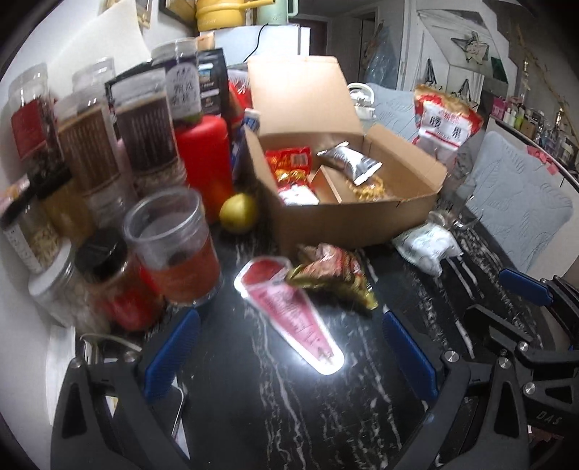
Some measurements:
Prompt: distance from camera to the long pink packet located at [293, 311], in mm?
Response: 224

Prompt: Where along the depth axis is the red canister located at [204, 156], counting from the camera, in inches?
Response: 9.8

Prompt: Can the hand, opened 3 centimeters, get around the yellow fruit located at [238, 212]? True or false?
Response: false

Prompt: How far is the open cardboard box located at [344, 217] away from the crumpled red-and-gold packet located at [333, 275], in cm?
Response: 7.0

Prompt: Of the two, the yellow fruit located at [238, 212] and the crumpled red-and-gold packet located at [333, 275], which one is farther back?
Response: yellow fruit

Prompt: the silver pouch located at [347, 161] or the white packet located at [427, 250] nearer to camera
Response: white packet

